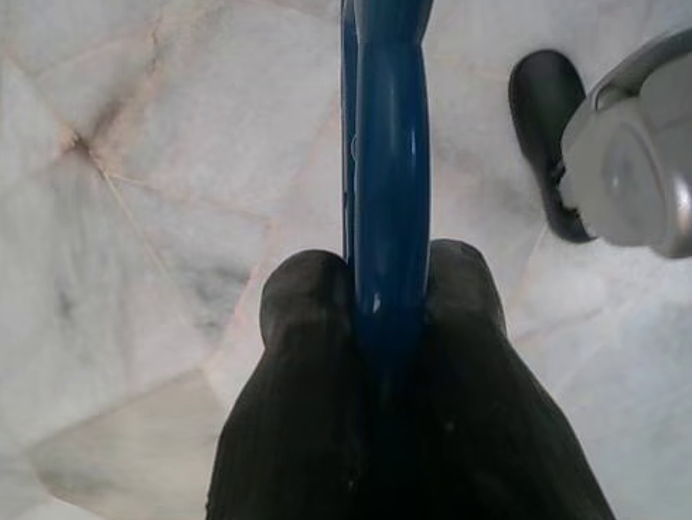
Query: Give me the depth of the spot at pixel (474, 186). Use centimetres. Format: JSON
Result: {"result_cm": 60.0}
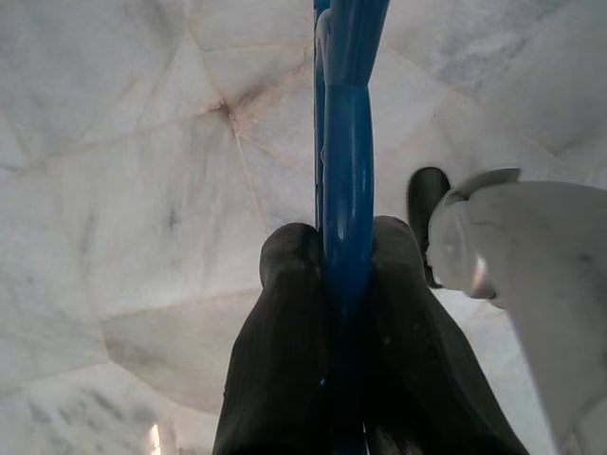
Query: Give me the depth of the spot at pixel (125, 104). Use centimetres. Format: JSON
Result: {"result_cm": 64.9}
